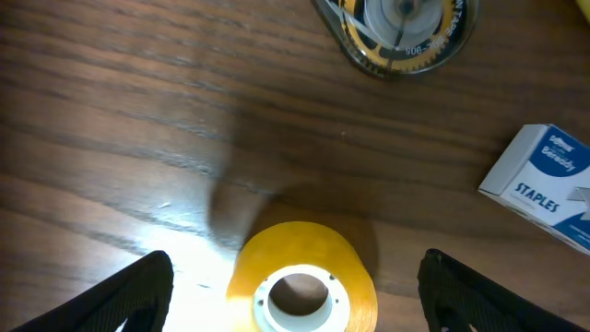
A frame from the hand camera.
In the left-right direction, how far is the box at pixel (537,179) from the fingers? Right 0.09 metres
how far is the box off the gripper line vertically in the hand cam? Up 0.02 metres
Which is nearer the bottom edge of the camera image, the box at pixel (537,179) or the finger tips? The finger tips
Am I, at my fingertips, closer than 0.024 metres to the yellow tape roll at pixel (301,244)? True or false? True
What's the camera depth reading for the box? 0.11 metres
